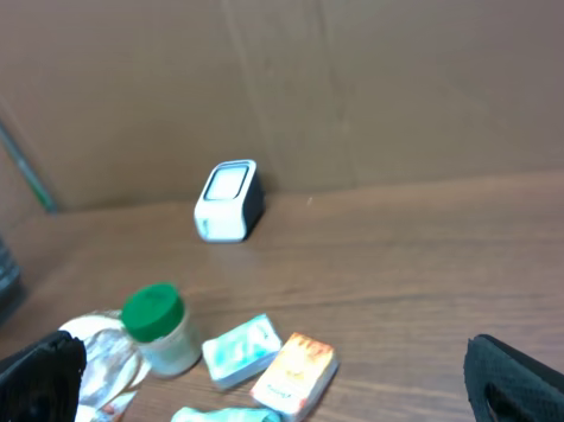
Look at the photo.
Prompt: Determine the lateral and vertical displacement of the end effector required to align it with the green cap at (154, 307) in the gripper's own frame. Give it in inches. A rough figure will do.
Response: 5 to the left and 7 down

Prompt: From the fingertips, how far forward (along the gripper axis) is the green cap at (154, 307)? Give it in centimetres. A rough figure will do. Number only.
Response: 25

